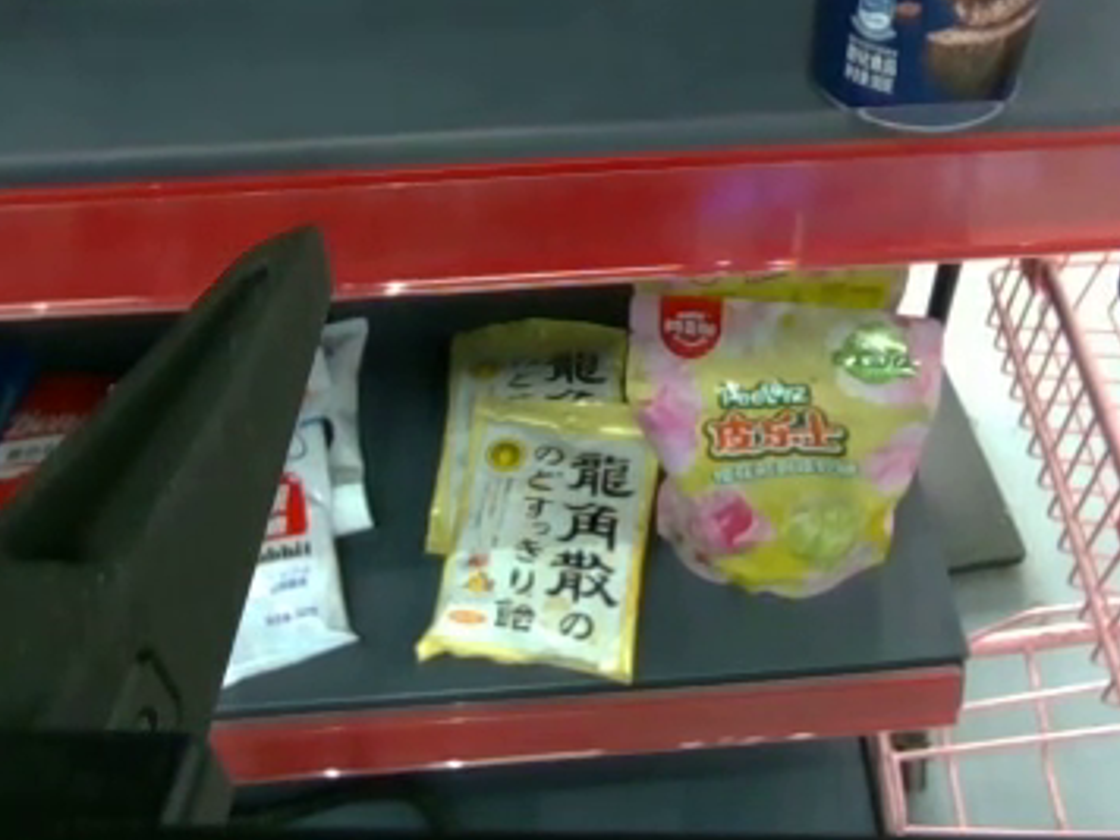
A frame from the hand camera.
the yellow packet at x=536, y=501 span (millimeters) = 176
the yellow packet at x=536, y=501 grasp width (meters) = 0.116
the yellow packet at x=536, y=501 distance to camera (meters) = 0.681
